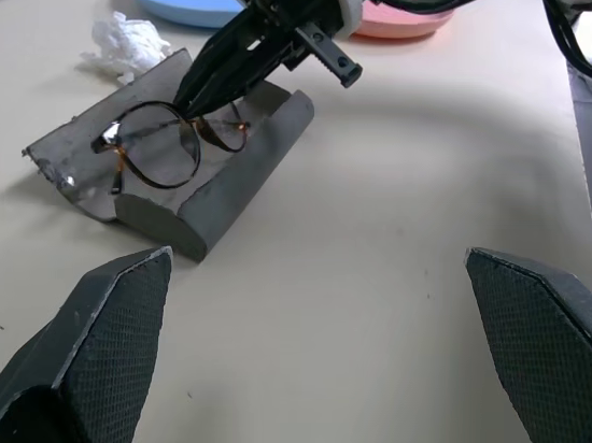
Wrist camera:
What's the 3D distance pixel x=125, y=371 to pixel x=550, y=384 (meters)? From pixel x=125, y=371 to pixel x=550, y=384 it is 0.07 meters.
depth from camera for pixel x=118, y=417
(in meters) Looking through the camera, pixel x=118, y=417 is about 0.07 meters away.
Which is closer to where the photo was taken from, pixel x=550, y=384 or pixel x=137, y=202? Weighing pixel x=550, y=384 against pixel x=137, y=202 for camera distance, the nearer is pixel x=550, y=384.
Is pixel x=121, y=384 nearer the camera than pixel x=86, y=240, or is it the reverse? For pixel x=121, y=384 versus pixel x=86, y=240, closer to the camera is pixel x=121, y=384.
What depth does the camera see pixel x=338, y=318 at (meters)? The picture puts pixel x=338, y=318 at a depth of 0.21 meters.
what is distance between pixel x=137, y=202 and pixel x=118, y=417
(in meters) A string stretched from pixel x=137, y=202 to pixel x=118, y=417 would measure 0.17 meters.
